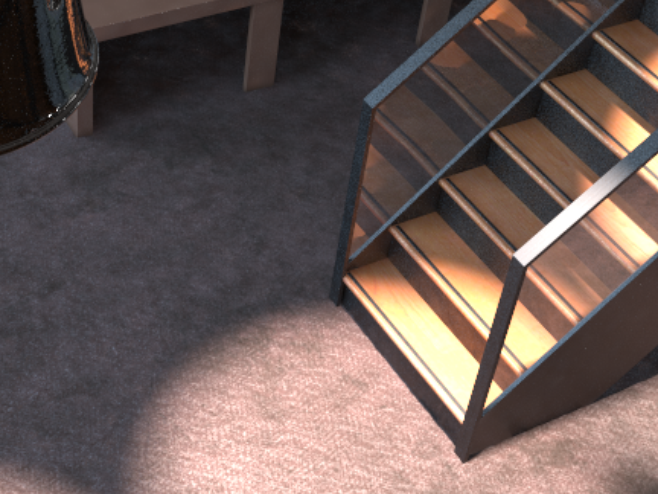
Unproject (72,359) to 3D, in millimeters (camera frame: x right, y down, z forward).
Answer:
(-1253, 547, 6522)

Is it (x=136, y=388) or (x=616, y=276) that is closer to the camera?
(x=616, y=276)

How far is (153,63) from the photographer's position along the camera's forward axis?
838 centimetres

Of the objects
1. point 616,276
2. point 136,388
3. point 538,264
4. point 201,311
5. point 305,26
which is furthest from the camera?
point 305,26

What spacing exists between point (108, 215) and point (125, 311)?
0.73 metres

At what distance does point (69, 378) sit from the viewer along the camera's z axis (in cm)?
643

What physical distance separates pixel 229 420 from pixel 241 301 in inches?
31.5

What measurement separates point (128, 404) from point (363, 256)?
1.43 m

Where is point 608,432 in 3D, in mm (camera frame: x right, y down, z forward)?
(1349, 897, 6617)

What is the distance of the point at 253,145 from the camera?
7.90 m

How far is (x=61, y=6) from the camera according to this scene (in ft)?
5.63

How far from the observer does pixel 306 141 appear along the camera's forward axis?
7998 millimetres

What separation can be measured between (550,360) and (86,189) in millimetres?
2784

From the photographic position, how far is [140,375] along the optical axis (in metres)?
6.50

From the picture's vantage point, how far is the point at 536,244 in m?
5.51

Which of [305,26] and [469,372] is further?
[305,26]

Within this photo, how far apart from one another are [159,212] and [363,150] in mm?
1536

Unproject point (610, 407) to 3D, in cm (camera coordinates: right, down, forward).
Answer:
(138, 79, 674)

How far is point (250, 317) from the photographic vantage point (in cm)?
687

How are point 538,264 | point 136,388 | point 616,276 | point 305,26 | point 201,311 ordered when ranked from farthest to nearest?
point 305,26 → point 201,311 → point 136,388 → point 616,276 → point 538,264

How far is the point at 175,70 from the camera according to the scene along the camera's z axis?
834cm

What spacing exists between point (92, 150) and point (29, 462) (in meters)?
2.26

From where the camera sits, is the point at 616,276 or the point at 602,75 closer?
the point at 616,276
